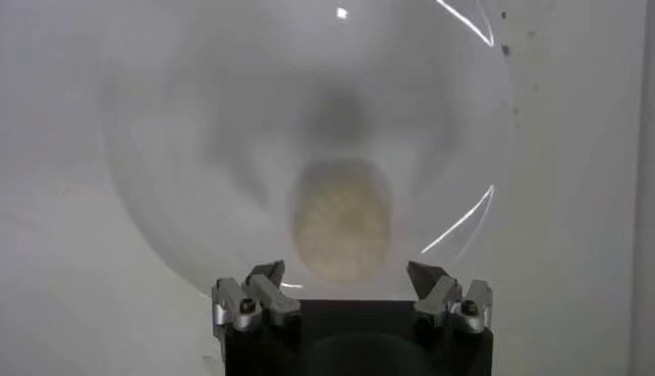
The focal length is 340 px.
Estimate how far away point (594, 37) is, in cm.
31.6
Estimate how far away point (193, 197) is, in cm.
27.1
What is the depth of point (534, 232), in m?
0.324
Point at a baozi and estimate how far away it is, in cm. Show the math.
Pixel: (342, 229)
Edge pixels: (341, 176), (341, 281)
Apparent span = 281 - 176 = 105 px
True span ≈ 9.4 cm
Depth = focal length * true span / apparent span = 340 * 9.4 / 105 = 30.4 cm
